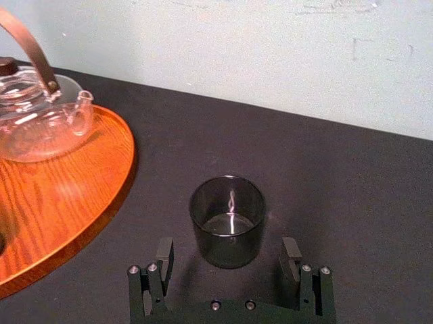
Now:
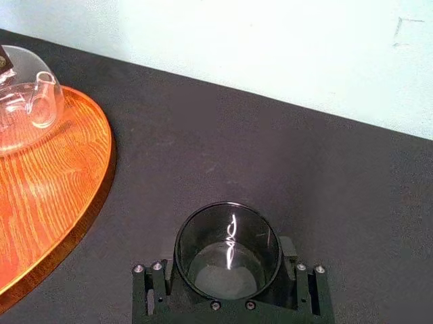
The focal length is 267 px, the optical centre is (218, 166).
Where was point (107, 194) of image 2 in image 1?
[131, 184]
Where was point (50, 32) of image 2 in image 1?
[77, 63]
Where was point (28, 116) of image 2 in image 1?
[68, 126]
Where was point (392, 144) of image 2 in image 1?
[364, 137]
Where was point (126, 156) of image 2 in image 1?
[145, 156]
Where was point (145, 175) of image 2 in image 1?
[161, 169]
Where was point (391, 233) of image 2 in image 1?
[360, 203]
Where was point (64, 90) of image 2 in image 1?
[93, 107]
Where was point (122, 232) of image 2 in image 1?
[145, 210]
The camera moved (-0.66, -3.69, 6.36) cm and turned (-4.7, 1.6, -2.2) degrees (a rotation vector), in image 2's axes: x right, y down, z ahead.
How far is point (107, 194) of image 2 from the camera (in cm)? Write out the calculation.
Same point in image 1: (131, 184)
Lens distortion: small
Without the rotation = (131, 184) rotated by (4.7, -1.6, 2.2) degrees = (123, 159)
Shift in y = 159 - 194 = -35 px
Pixels from centre = 159 - 166 = -7 px
Depth = (focal length * move down - pixels from centre * move ahead) / shift = (267 * (-3.69) - (-7) * 6.36) / (-35) = (-985.23 - (-44.52)) / (-35) = -940.71 / (-35) = 26.9 cm
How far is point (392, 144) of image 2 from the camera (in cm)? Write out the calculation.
Same point in image 1: (364, 137)
Lens distortion: small
Without the rotation = (364, 137) rotated by (4.7, -1.6, 2.2) degrees = (357, 121)
Shift in x = 357 - 392 = -35 px
Pixels from centre = 357 - 218 = 139 px
Depth = (focal length * move right - pixels from centre * move ahead) / shift = (267 * (-0.66) - 139 * 6.36) / (-35) = (-176.22 - 884.04) / (-35) = -1060.26 / (-35) = 30.3 cm
